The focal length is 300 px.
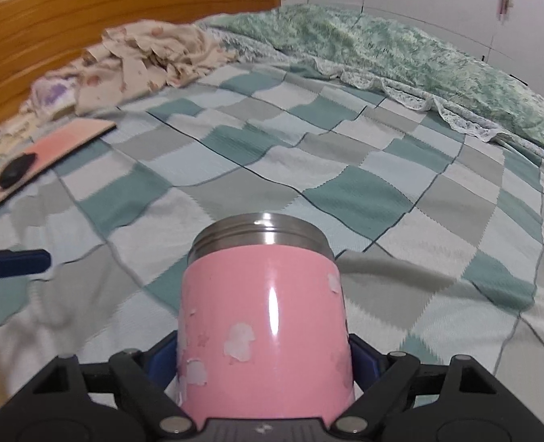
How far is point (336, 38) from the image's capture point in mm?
807

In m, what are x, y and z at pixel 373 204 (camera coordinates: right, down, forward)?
(0.122, -0.022, 0.346)

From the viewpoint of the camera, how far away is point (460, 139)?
0.532 meters

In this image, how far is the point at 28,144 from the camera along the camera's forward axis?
50.2cm

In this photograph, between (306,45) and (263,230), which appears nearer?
(263,230)

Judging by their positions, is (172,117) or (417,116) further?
(417,116)

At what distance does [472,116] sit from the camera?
585 mm

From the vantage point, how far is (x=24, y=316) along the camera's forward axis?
204mm

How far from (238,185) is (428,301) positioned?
0.247 metres

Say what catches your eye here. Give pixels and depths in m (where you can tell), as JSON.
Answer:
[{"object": "cup", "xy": [264, 329], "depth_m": 0.091}, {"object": "wooden headboard", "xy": [95, 27]}, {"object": "pink board", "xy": [43, 156], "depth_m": 0.428}]

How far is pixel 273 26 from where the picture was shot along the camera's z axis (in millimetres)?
919

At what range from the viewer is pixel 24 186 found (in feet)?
1.215

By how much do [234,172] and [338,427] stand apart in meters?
0.355

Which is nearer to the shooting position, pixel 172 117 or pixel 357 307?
pixel 357 307

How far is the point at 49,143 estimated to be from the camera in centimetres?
47.2

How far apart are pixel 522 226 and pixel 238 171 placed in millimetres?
435

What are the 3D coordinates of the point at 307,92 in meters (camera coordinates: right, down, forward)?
(0.078, -0.285, 0.614)

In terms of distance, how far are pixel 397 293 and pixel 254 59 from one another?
0.720m
